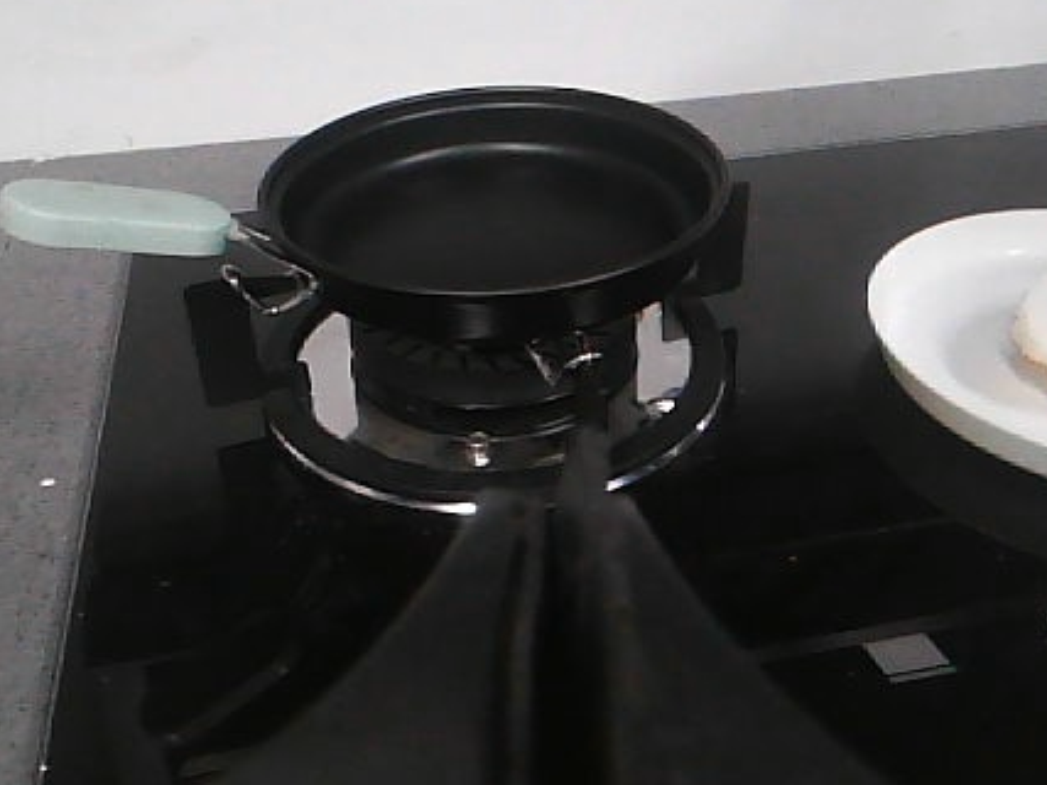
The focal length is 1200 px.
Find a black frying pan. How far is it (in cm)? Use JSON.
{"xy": [474, 212], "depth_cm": 47.2}
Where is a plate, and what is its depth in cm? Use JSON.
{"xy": [947, 290], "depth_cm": 50.9}
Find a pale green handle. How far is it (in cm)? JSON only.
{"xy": [50, 212], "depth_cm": 34.2}
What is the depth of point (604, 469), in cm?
39.0
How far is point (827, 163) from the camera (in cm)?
64.9
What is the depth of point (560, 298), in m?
0.365
